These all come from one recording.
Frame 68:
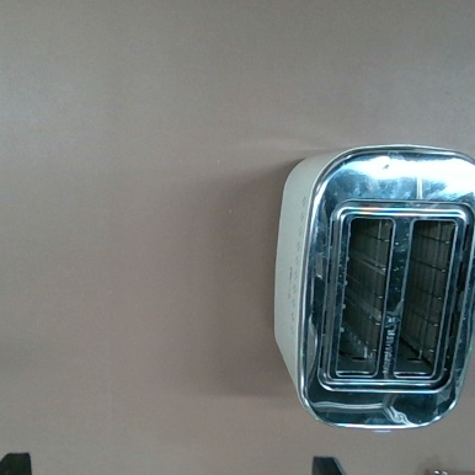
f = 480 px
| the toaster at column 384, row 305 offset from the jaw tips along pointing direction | 9.7 in. |
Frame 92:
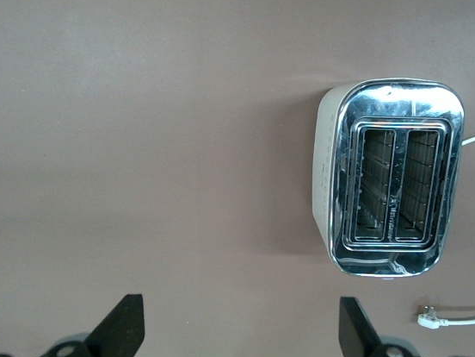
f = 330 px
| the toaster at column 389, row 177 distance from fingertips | 11.7 in. |
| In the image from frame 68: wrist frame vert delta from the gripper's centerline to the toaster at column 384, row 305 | Up: 0.8 in. |
